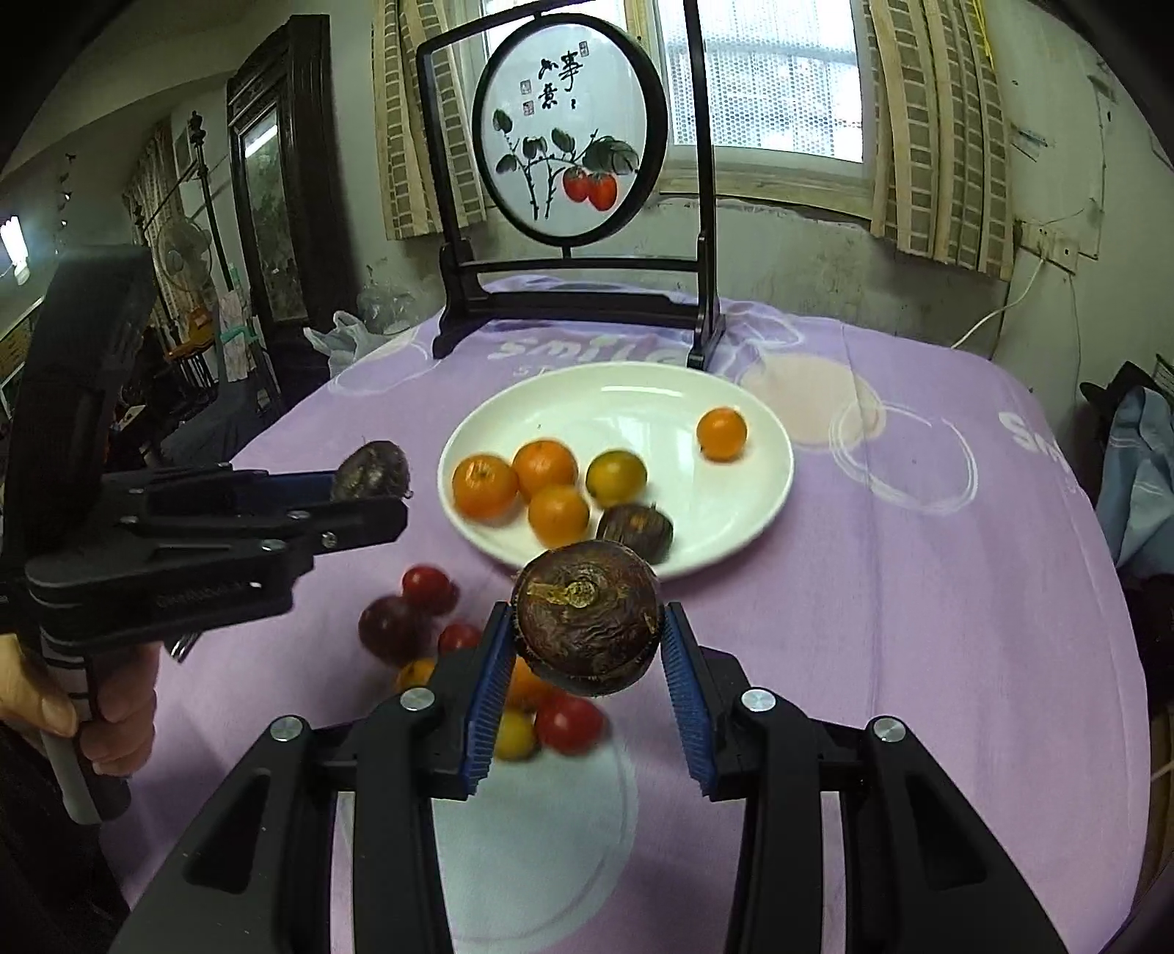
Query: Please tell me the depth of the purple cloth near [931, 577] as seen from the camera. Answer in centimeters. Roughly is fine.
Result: roughly 23 centimeters
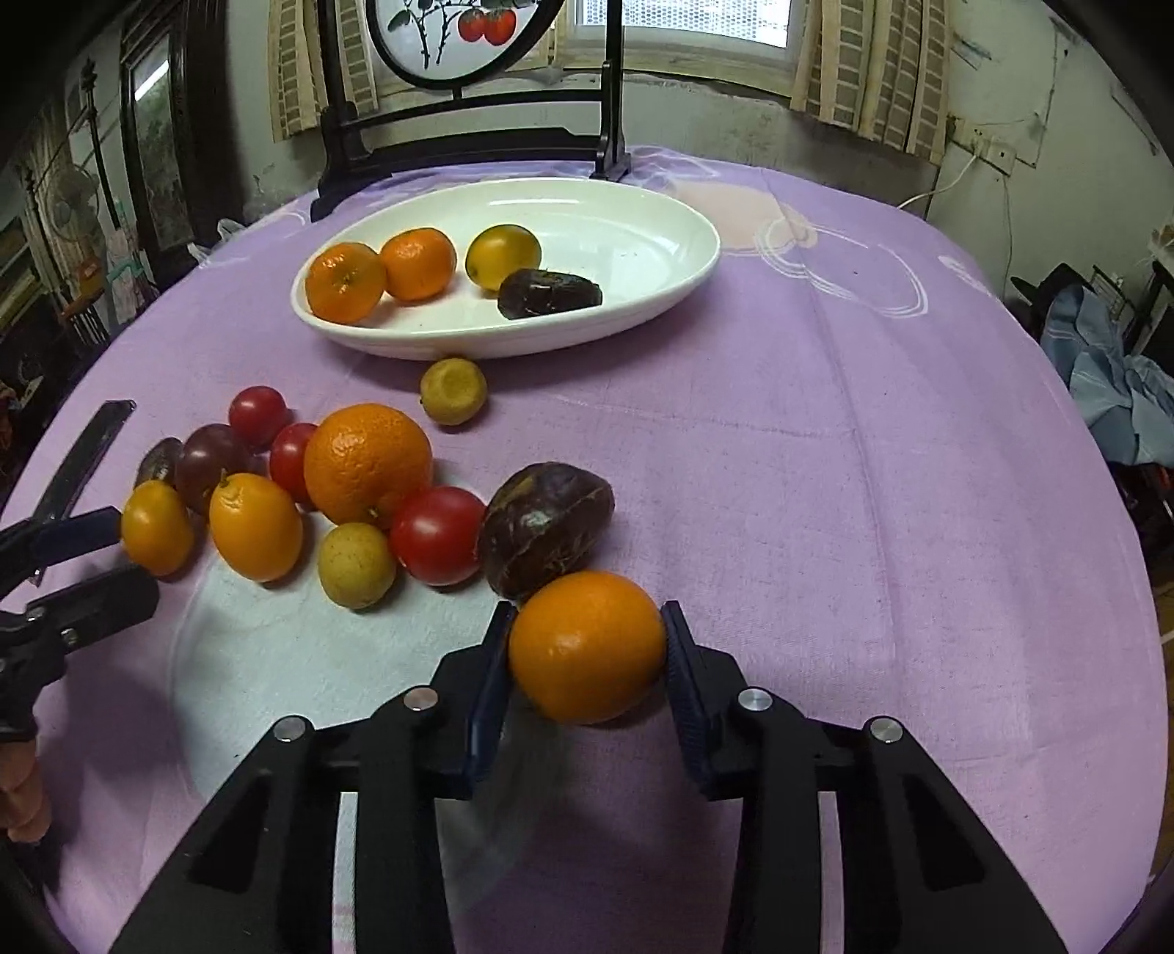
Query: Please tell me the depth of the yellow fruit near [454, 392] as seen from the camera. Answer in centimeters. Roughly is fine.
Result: roughly 16 centimeters
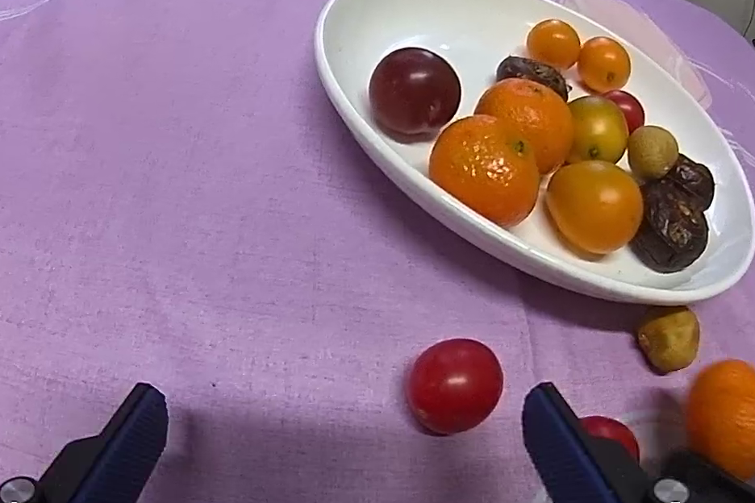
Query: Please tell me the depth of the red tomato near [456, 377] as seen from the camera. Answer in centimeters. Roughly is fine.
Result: roughly 14 centimeters
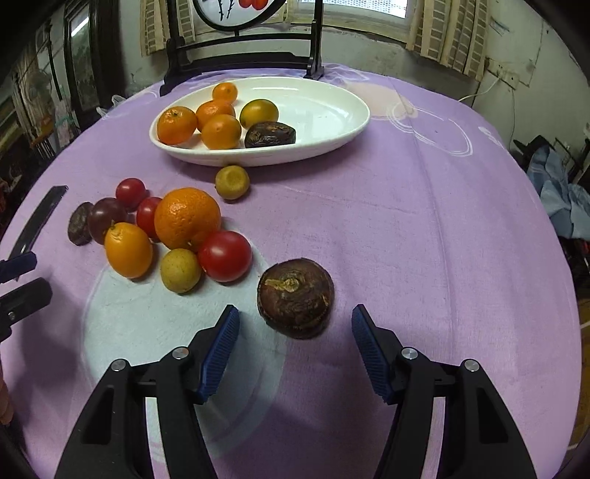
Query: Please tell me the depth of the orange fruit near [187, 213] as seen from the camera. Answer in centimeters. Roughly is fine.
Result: roughly 12 centimeters
